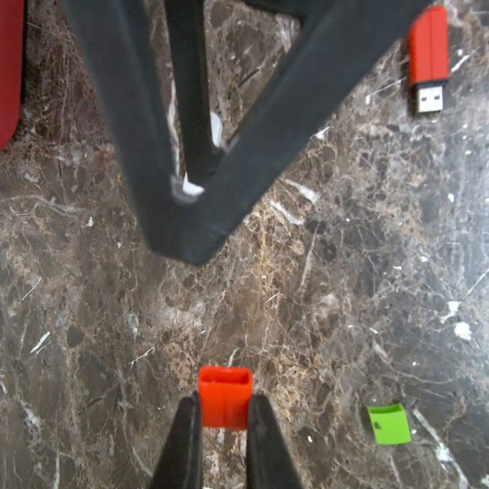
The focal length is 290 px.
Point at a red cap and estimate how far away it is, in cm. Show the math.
Location: (225, 385)
Opposite edges: (200, 397), (250, 400)
Size in pixels = sqrt((250 - 200)^2 + (400 - 397)^2) = 50 px
Actual size: about 1.6 cm
Depth = focal length * actual size / size in pixels = 290 * 1.6 / 50 = 9.3 cm
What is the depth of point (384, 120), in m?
0.17
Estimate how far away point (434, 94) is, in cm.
16.0
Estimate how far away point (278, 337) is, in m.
0.19
